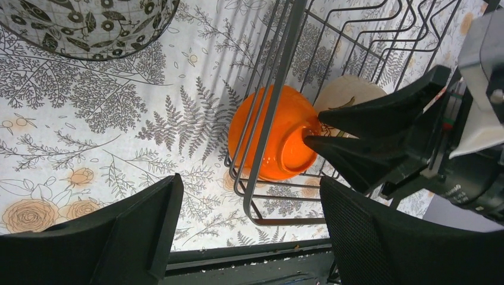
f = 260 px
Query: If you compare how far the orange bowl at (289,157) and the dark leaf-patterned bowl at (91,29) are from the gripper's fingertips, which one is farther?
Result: dark leaf-patterned bowl
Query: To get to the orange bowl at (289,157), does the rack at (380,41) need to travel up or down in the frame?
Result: down
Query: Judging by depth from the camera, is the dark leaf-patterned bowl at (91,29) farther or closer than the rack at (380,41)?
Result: closer
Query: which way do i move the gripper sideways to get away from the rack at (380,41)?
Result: left
